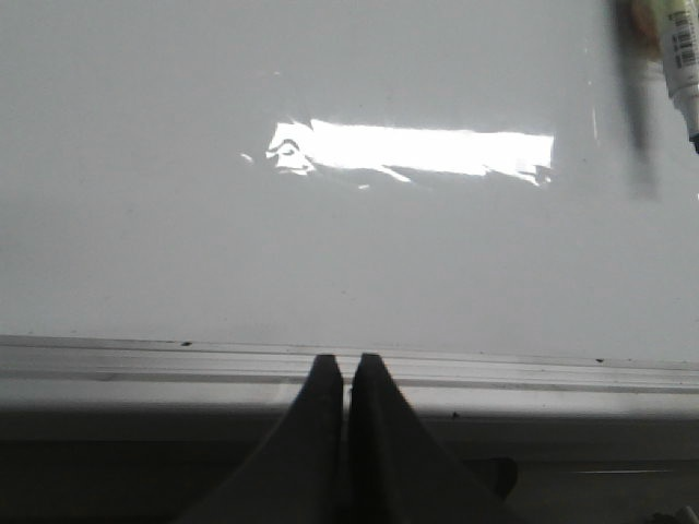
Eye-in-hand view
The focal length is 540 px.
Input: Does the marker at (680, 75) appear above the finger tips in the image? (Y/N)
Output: Y
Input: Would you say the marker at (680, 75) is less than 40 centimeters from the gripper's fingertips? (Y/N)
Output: Y
